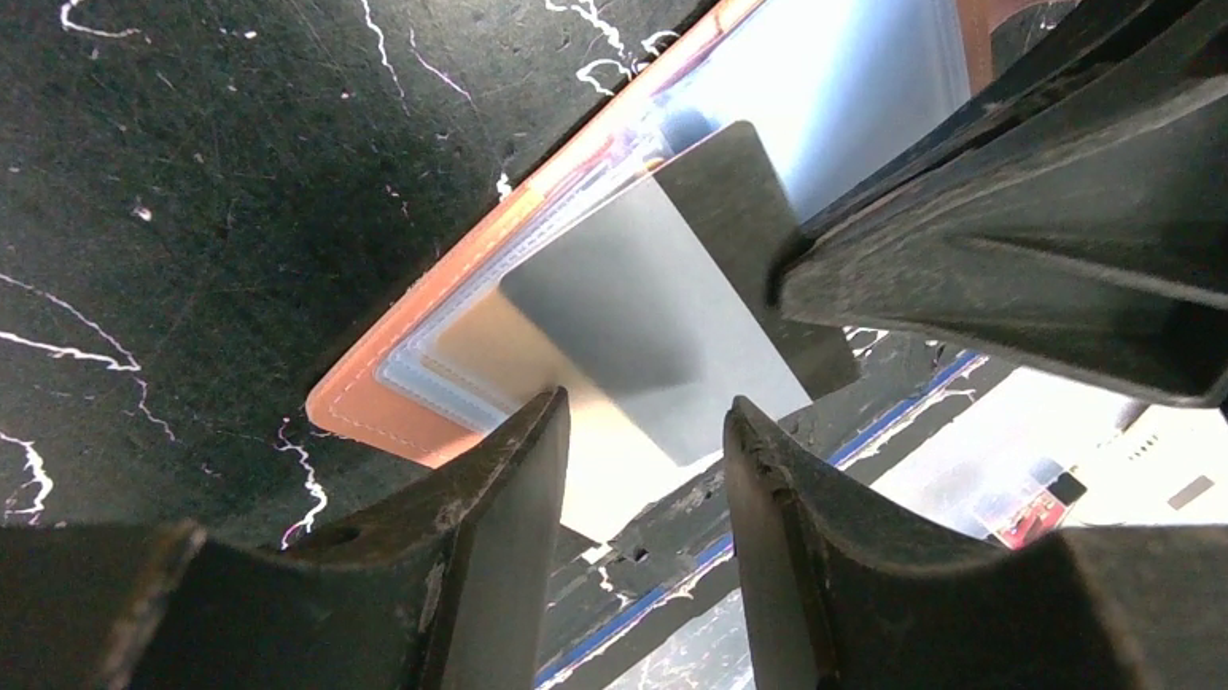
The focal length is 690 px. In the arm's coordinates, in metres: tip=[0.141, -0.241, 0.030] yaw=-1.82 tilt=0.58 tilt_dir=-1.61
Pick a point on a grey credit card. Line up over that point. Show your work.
Grey credit card: pixel (656, 325)
Going straight down, the gripper lands at: (623, 377)
Error right in the image ≈ 0.008 m
Error up in the image ≈ 0.014 m
Image right, in the arm's axes = (cos(yaw), sin(yaw)) = (cos(-1.82), sin(-1.82)) = (-0.247, -0.969)
Image up, in the arm's axes = (-sin(yaw), cos(yaw)) = (0.969, -0.247)
Move = error right × image right + error up × image up = 0.008 × (-0.247, -0.969) + 0.014 × (0.969, -0.247) = (0.012, -0.011) m
New position = tip + move = (0.141, -0.241) + (0.012, -0.011) = (0.153, -0.252) m
Distance to move = √(0.012² + (-0.011)²) = 0.016 m
Lined up before moving (within 0.02 m)? 0.016 < 0.02, so yes
